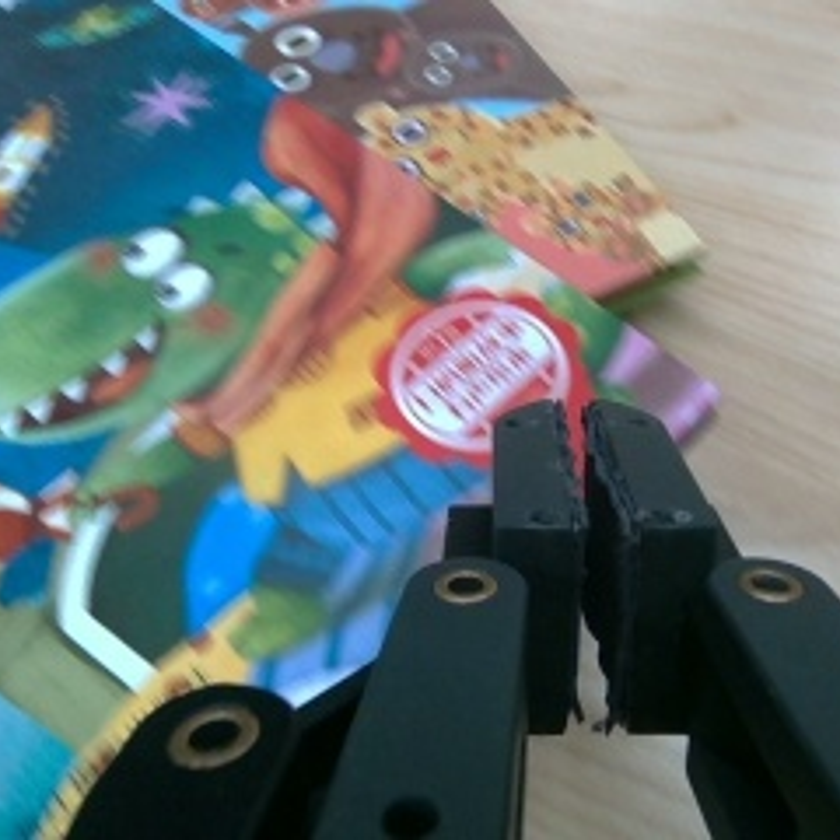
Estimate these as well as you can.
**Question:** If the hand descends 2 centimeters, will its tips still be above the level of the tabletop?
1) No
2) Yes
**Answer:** 2)

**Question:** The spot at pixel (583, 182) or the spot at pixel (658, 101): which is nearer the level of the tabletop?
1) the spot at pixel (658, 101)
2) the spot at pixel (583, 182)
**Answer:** 1)

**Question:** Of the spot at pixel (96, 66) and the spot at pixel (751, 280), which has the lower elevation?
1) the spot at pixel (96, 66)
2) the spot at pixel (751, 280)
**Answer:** 2)

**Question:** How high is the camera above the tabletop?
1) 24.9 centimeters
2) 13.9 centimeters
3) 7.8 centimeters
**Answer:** 2)

